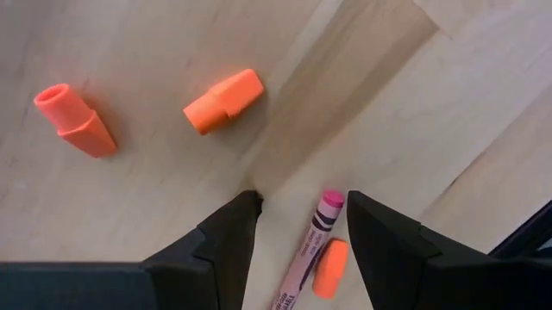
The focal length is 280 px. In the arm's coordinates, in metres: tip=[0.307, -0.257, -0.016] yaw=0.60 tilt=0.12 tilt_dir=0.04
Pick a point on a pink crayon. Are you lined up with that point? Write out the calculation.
Pink crayon: at (312, 241)
Where the gripper would land: (303, 205)
Gap right in the image ~ 0.003 m
Gap up in the image ~ -0.013 m
Image right, in the arm's axes = (cos(yaw), sin(yaw)) = (cos(0.60), sin(0.60)) = (0.825, 0.565)
Image up, in the arm's axes = (-sin(yaw), cos(yaw)) = (-0.565, 0.825)
Move = gap right * image right + gap up * image up = 0.003 * (0.825, 0.565) + (-0.013) * (-0.565, 0.825) = (0.010, -0.009) m
Goal = tip + move = (0.307, -0.257) + (0.010, -0.009) = (0.317, -0.266) m
Distance to move = sqrt(0.010**2 + (-0.009)**2) = 0.013 m
Lined up (within 0.02 m)? 0.013 < 0.02, so yes
